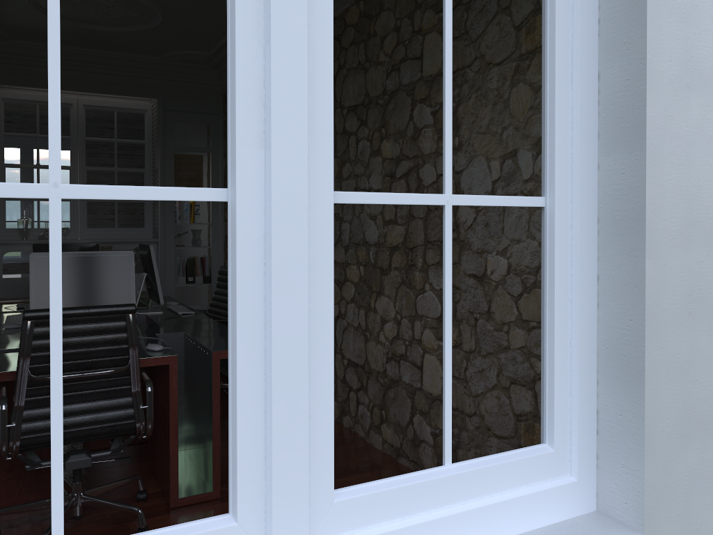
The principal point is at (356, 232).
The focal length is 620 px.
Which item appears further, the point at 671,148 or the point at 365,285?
the point at 365,285

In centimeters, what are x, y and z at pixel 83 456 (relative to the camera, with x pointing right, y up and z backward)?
(-119, -97, -269)

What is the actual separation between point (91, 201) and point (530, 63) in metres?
5.22

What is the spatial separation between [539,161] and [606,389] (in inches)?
50.9

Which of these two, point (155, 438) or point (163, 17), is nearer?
point (155, 438)

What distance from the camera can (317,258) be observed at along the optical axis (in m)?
1.12

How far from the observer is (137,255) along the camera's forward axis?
252 inches

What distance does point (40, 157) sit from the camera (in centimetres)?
622

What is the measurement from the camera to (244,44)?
3.45 feet

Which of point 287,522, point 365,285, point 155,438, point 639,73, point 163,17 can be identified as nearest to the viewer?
point 287,522

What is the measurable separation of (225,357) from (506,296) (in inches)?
54.8

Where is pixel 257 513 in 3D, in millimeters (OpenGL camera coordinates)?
(-172, -486, -1071)

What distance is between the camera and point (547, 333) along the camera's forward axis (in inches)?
55.3

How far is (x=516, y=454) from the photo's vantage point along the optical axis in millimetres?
1358

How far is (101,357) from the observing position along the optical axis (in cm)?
257

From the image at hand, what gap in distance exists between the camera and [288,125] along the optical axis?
42.3 inches

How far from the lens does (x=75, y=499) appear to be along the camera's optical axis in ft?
8.80

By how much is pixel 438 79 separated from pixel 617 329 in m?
2.05

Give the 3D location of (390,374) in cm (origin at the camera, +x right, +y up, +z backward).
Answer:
(20, -83, -361)

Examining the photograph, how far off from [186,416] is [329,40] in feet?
9.64

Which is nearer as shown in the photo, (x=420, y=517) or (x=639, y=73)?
(x=420, y=517)

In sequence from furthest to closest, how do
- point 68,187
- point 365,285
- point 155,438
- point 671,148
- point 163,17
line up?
1. point 163,17
2. point 365,285
3. point 155,438
4. point 671,148
5. point 68,187

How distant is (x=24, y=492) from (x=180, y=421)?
0.85 m
